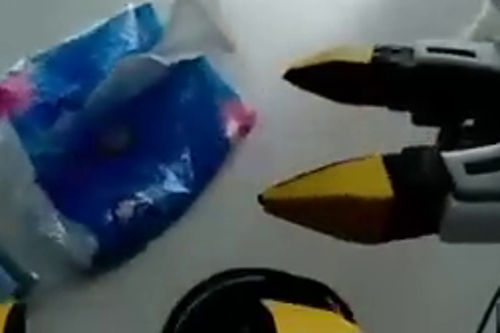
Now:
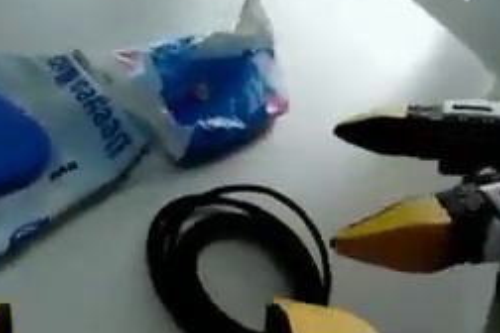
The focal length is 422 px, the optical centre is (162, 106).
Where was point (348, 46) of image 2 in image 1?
out of view
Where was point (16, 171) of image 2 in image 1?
out of view
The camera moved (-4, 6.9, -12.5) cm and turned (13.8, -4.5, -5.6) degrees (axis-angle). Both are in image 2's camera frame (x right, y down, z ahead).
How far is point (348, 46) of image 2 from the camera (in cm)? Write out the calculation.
In image 1: out of view, so can't triangulate
Estimated depth ≈ 49.3 cm
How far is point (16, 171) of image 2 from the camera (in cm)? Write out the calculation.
In image 1: out of view, so can't triangulate
Estimated depth ≈ 21.2 cm
